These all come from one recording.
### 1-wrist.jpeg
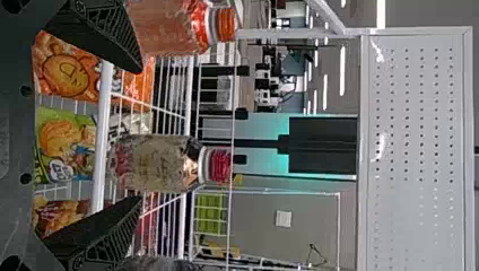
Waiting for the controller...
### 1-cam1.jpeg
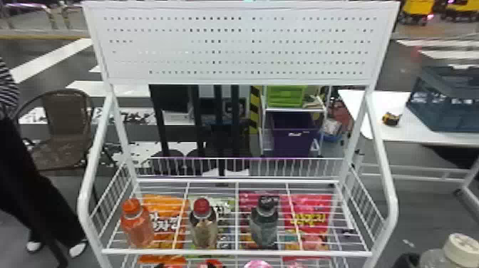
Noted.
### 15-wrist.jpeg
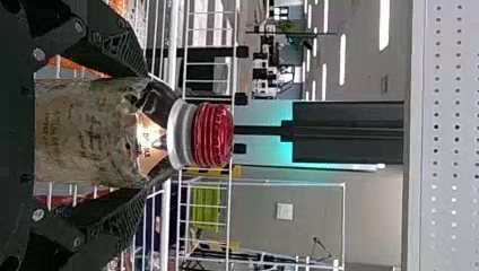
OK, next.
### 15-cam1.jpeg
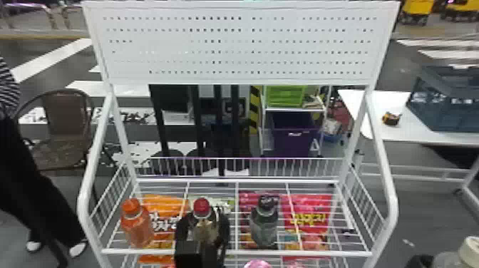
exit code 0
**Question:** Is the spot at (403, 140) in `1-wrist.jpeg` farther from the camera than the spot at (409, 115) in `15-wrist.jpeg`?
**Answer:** Yes.

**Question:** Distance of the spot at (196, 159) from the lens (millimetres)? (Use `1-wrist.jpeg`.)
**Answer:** Approx. 259 millimeters.

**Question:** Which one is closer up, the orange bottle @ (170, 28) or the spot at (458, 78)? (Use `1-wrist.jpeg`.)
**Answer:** The orange bottle @ (170, 28).

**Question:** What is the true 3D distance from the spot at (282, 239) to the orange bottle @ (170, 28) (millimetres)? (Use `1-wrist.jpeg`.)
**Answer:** Approx. 2029 millimeters.

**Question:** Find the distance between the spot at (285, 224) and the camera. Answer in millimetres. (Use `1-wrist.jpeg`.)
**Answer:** Approx. 2003 millimeters.

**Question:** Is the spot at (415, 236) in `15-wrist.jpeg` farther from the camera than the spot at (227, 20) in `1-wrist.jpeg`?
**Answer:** Yes.

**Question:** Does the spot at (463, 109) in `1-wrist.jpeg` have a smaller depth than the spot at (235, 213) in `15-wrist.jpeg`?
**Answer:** Yes.

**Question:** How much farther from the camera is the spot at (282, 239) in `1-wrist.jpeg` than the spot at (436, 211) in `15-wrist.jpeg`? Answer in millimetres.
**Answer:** 1677 millimeters.

